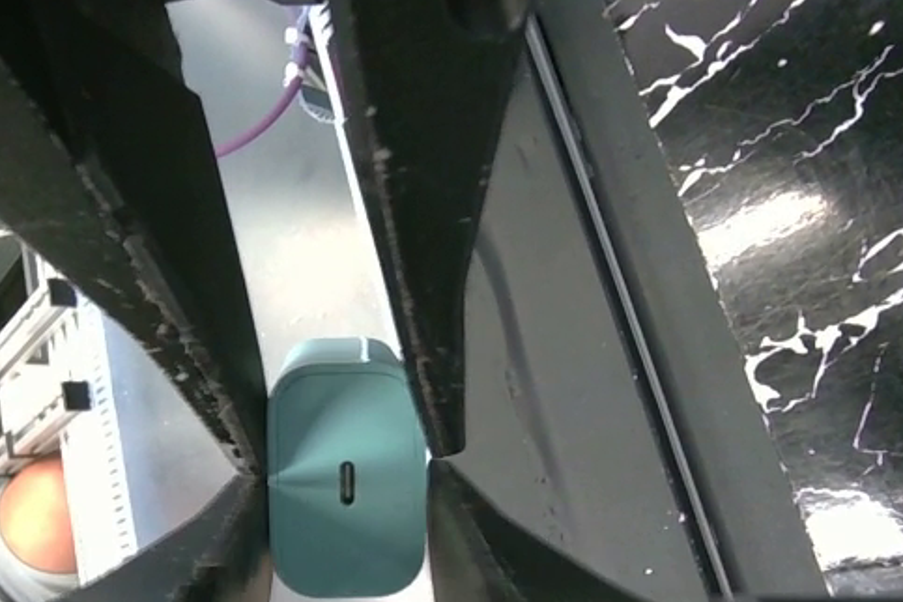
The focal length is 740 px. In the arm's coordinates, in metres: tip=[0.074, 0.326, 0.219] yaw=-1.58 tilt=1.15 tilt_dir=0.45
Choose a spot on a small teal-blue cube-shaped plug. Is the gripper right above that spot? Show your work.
Small teal-blue cube-shaped plug: at (344, 429)
Spot straight below the gripper: (717, 452)
Gap right in the image ≈ 0.017 m, after correcting for the viewing angle (in raw pixels, the point is left of the landing spot)
Gap up in the image ≈ 0.008 m
Image right, in the arm's axes = (cos(yaw), sin(yaw)) = (cos(-1.58), sin(-1.58)) = (-0.009, -1.000)
Image up, in the arm's axes = (-sin(yaw), cos(yaw)) = (1.000, -0.009)
Move = gap right · image right + gap up · image up = 0.017 · (-0.009, -1.000) + 0.008 · (1.000, -0.009) = (0.008, -0.017) m
Goal = tip + move = (0.074, 0.326) + (0.008, -0.017) = (0.082, 0.309) m
Distance to move = √(0.008² + (-0.017)²) = 0.019 m
Lined up (within 0.02 m)? 0.019 < 0.02, so yes
